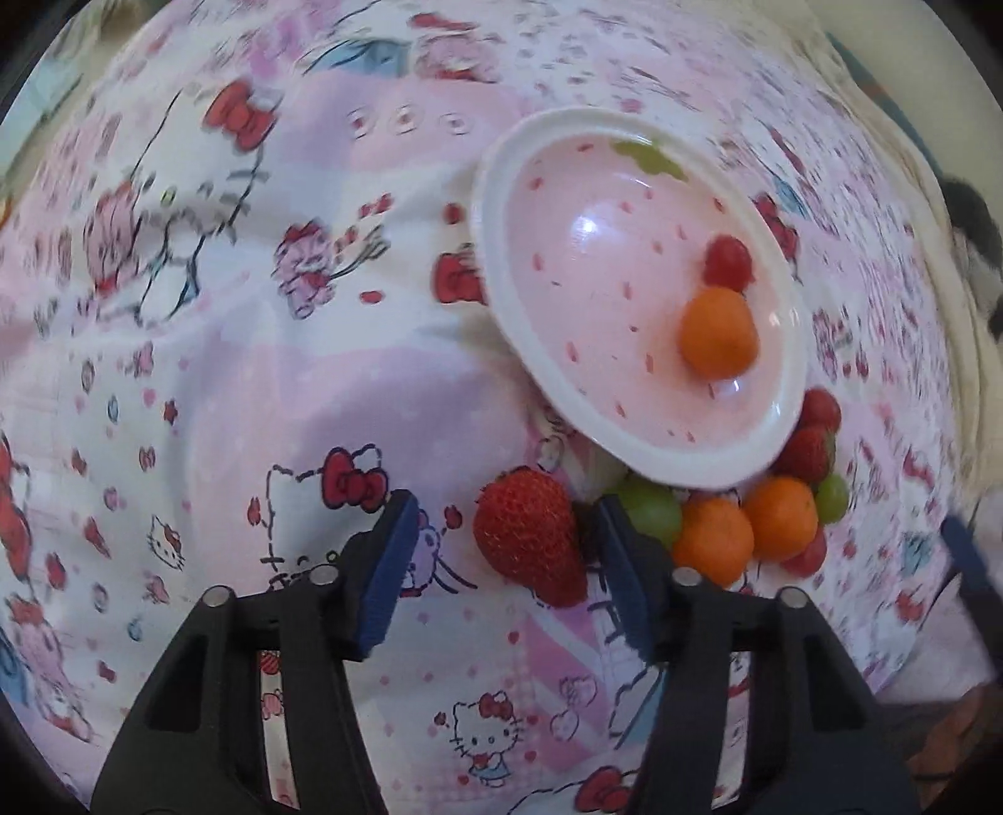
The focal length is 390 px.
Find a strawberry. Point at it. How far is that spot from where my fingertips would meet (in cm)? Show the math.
Where the fingertips would meet: at (503, 503), depth ≈ 13.1 cm
Strawberry: at (530, 544), depth ≈ 10.8 cm
Forward = object depth − fingertip depth = 10.8 − 13.1 = -2.3 cm
Right of the fingertips ≈ 0.8 cm
Down from the fingertips ≈ 0.7 cm
Straight-line distance = √(forward² + right² + down²) = √((-2.3)² + 0.8² + 0.7²) = 2.5 cm
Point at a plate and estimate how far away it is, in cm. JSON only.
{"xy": [502, 276], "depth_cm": 13.0}
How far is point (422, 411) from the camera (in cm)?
12.1
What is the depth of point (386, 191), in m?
0.14
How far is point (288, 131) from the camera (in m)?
0.12
